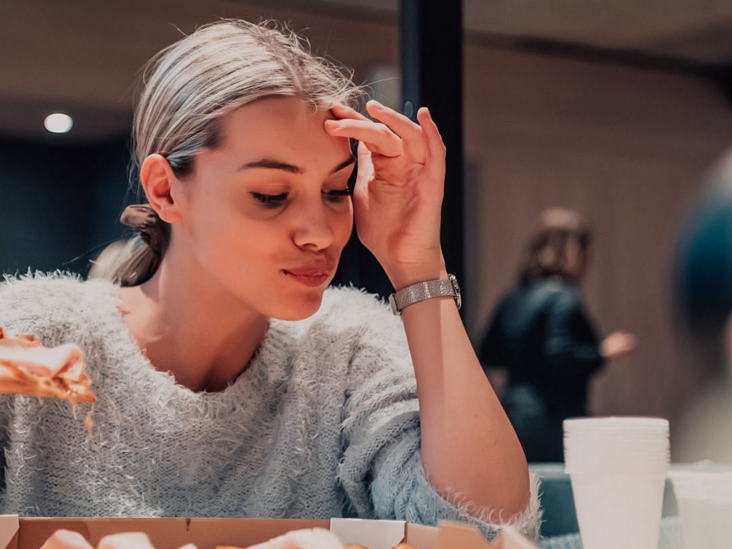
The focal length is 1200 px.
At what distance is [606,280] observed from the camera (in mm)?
7231

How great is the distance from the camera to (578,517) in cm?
105

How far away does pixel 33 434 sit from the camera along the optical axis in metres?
1.29

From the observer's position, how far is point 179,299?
4.74 feet

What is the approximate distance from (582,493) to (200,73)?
0.66 meters

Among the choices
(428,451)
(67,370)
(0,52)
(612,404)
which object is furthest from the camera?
(612,404)

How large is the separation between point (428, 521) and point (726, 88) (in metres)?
6.83

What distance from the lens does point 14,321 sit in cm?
134

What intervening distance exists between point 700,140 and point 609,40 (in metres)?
1.04

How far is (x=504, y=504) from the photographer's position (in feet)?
4.12

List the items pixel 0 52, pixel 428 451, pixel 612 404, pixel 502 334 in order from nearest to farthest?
pixel 428 451, pixel 502 334, pixel 0 52, pixel 612 404

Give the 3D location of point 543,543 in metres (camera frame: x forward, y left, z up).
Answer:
(1.73, -0.25, -0.38)

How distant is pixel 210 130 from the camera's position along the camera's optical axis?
136cm

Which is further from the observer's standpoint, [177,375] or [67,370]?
[177,375]

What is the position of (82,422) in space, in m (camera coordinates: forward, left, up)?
(1.32, 0.31, -0.17)

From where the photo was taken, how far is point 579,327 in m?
4.50

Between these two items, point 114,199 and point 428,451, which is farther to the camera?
point 114,199

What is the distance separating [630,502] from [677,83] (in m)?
6.77

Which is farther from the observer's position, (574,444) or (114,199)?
(114,199)

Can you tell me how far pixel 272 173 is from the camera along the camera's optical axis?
1309 mm

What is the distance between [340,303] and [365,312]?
0.04 metres

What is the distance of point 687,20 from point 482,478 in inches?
231

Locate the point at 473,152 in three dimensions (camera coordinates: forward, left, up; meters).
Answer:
(6.67, -0.59, 0.67)
